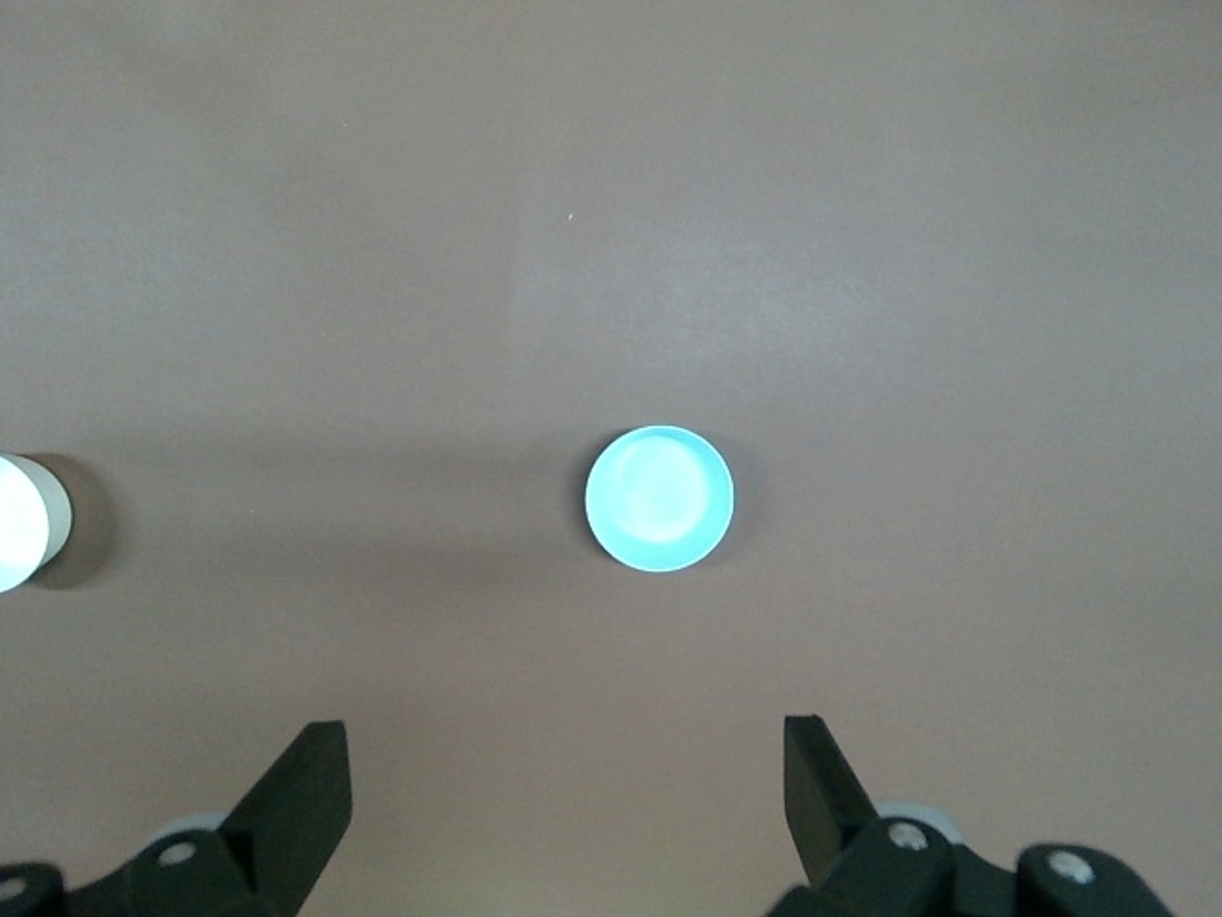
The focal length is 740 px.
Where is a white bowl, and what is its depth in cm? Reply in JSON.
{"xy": [21, 518], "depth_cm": 57.5}
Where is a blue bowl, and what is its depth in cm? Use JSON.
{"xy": [659, 499], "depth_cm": 62.5}
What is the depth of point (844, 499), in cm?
64.4
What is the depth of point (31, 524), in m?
0.578
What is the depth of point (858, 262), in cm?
61.8
